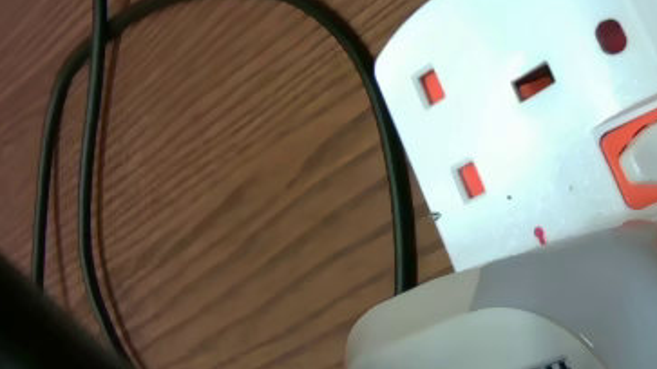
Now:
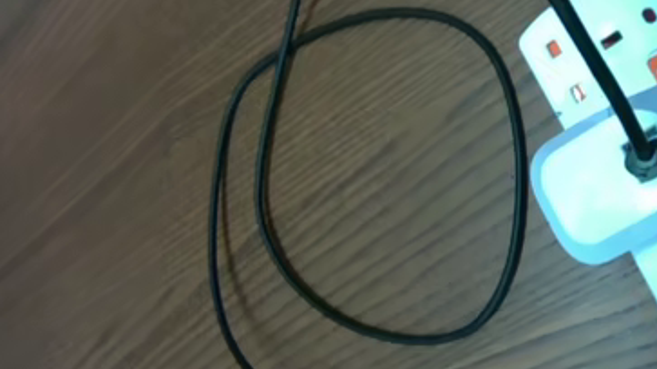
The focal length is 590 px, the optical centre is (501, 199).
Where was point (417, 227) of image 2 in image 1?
[270, 324]
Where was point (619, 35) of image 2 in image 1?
[549, 73]
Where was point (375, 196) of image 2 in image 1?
[219, 267]
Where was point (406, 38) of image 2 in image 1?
[251, 27]
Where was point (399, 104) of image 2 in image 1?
[244, 132]
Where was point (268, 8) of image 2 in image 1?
out of view
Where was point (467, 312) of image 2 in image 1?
out of view
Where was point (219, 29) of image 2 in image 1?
out of view
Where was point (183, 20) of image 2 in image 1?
out of view
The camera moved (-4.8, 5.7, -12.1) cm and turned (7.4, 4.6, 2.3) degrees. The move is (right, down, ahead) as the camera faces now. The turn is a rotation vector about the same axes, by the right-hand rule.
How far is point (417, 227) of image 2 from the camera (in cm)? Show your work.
Match in image 1: (270, 324)
Lens distortion: small
With the camera's turn undone = (270, 324) rotated by (-7.4, -4.6, -2.3) degrees = (210, 424)
Shift in x = 210 - 417 = -207 px
Pixels from centre = 210 - 501 = -291 px
Depth = (focal length * move right - pixels from centre * move ahead) / shift = (590 * (-4.8) - (-291) * (-12.1)) / (-207) = (-2832 - 3521.1) / (-207) = -6353.1 / (-207) = 30.7 cm
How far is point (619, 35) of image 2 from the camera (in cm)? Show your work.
Match in image 1: (549, 73)
Lens distortion: small
With the camera's turn undone = (549, 73) rotated by (-7.4, -4.6, -2.3) degrees = (498, 150)
Shift in x = 498 - 619 = -121 px
Pixels from centre = 498 - 501 = -3 px
Depth = (focal length * move right - pixels from centre * move ahead) / shift = (590 * (-4.8) - (-3) * (-12.1)) / (-121) = (-2832 - 36.3) / (-121) = -2868.3 / (-121) = 23.7 cm
